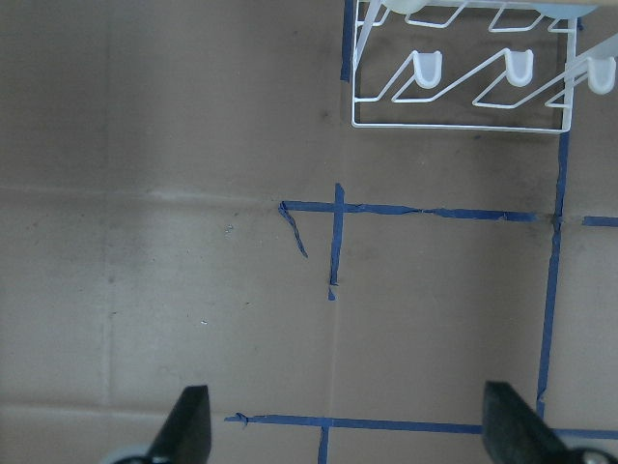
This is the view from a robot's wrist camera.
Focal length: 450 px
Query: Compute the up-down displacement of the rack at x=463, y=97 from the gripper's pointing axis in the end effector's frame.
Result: up: 16.5 centimeters
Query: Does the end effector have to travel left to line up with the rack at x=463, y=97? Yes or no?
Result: no
